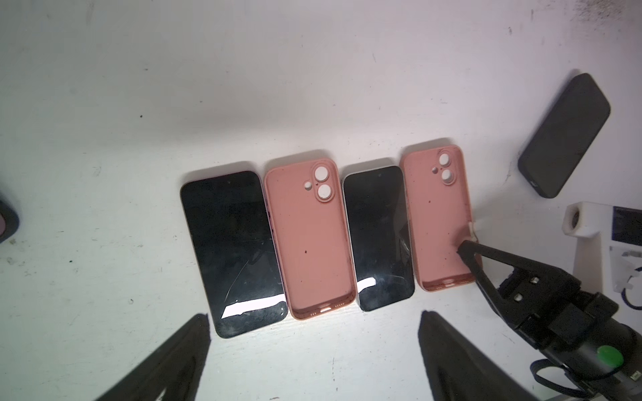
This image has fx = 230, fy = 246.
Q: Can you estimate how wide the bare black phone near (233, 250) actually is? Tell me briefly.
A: Looks like 7.1 centimeters.
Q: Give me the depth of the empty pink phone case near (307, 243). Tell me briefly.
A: Close to 23.7 centimeters.
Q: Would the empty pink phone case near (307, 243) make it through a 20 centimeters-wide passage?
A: Yes
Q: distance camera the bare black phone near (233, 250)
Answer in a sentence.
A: Its depth is about 21.8 centimeters.
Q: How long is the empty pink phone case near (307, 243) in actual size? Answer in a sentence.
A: I'd put the empty pink phone case near (307, 243) at 15.4 centimeters.
